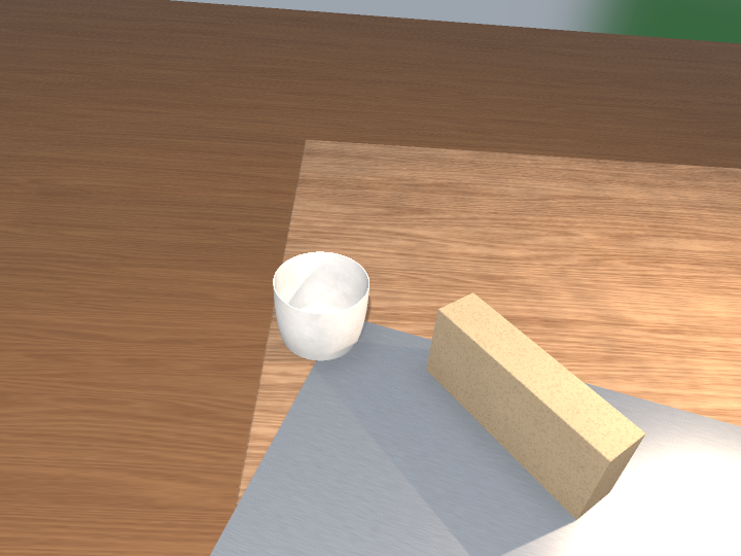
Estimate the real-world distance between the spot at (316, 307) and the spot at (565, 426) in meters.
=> 0.392 m.
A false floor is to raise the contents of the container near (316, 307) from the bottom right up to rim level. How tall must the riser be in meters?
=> 0.090 m.
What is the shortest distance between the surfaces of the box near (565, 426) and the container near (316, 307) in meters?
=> 0.093 m.
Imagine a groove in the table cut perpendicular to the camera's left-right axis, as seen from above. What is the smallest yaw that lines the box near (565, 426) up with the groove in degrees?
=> 39°.
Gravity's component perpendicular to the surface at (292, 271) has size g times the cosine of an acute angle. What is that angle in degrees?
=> 89°.
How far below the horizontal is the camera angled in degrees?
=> 40°.
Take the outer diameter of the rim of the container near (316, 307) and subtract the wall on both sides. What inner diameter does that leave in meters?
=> 0.121 m.
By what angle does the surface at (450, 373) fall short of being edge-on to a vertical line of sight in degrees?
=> 0°.
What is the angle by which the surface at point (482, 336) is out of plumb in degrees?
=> 90°.
